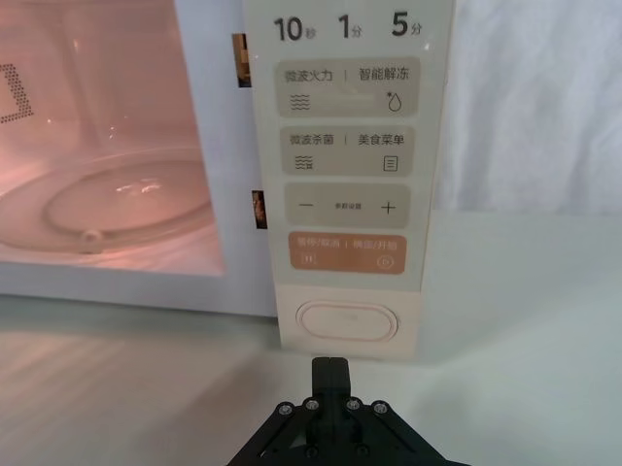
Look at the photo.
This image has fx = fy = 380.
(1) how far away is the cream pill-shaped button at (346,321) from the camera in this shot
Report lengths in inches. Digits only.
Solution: 8.6
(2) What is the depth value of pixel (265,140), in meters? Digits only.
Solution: 0.172
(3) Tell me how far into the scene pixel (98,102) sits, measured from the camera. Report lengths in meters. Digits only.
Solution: 0.474
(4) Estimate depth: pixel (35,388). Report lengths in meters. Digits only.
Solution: 0.234
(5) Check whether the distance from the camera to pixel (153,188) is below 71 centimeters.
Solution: Yes
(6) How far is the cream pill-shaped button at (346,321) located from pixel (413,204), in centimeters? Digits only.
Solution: 8.0
